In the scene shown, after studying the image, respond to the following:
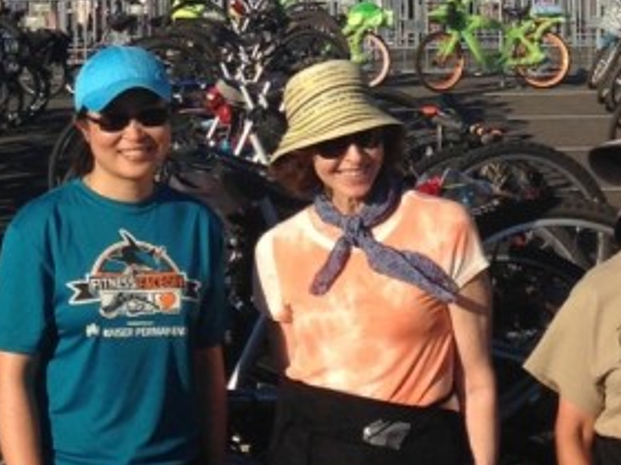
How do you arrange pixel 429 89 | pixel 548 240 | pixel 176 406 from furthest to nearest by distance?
pixel 429 89 → pixel 548 240 → pixel 176 406

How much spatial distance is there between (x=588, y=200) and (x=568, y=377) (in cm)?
435

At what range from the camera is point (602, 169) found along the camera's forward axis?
4301 millimetres

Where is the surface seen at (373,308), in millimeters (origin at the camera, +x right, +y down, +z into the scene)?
(127, 153, 4122)

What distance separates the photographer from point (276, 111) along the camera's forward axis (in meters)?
11.0

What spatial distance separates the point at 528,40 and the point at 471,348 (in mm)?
15716

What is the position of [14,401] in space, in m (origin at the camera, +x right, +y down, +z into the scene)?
(-0.55, 0.32, 3.89)

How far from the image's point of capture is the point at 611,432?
398 centimetres

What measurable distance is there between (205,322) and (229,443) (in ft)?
4.89

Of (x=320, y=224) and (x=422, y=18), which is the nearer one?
(x=320, y=224)

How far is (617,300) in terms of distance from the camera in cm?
394

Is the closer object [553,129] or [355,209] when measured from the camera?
[355,209]

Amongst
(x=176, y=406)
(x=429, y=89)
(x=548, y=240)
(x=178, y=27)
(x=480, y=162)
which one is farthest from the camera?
(x=429, y=89)

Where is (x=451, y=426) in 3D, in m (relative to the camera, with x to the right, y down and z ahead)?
(0.28, 0.39, 4.16)

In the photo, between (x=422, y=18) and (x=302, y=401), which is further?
(x=422, y=18)

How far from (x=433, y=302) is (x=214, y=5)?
14209mm

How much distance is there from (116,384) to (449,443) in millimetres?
697

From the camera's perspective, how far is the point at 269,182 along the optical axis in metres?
7.34

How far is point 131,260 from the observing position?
3.92 m

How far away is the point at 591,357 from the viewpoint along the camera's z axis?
3.95 metres

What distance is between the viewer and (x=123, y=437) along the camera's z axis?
3936 mm

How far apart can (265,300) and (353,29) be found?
584 inches

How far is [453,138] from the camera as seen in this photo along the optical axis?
9935 mm
